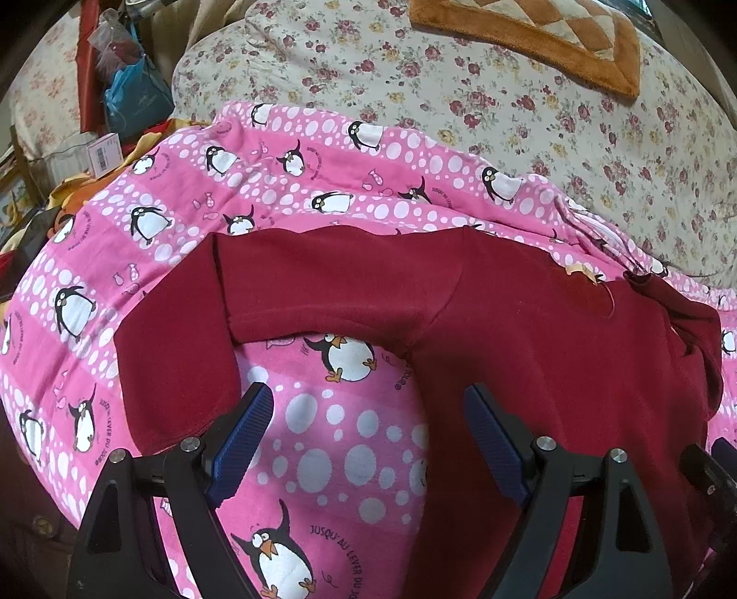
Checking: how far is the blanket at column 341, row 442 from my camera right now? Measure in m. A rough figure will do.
Looks like 0.14 meters.

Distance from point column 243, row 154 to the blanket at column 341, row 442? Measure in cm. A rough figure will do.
Around 41 centimeters.

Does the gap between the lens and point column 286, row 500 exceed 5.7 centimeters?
yes

